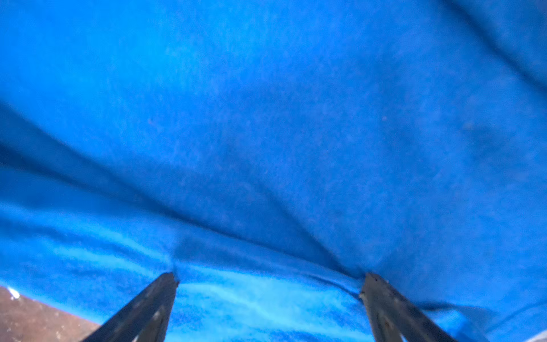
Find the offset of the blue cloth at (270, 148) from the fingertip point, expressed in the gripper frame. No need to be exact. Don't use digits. right: zero centimetres, then up: six centimetres, then forward: one centimetre
